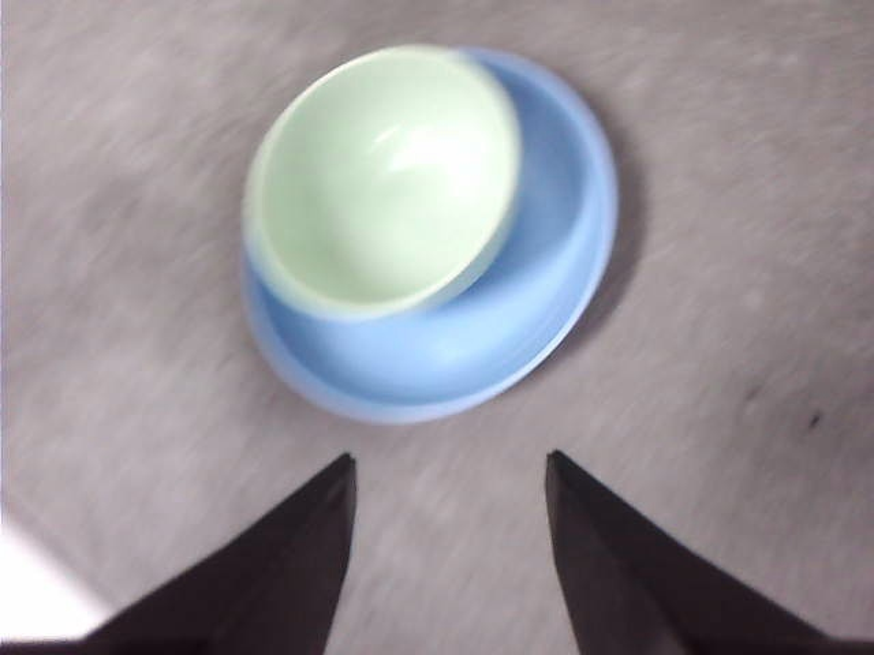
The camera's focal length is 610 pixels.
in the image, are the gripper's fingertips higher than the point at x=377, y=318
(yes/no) No.
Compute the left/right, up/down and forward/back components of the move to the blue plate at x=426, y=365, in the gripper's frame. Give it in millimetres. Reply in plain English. The fingertips will meet the blue plate at x=426, y=365 after a gripper-frame move of 11 mm left, 60 mm down and 182 mm forward.
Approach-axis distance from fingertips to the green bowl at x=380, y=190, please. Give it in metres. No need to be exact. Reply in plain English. Depth-wise, along the approach, the green bowl at x=380, y=190 lies in front of the fingers by 0.24 m.
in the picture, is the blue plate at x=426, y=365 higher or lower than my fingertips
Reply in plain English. In the picture, the blue plate at x=426, y=365 appears higher than the fingertips.
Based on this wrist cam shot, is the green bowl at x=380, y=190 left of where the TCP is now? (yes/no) yes
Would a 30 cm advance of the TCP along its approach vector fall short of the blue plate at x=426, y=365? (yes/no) no
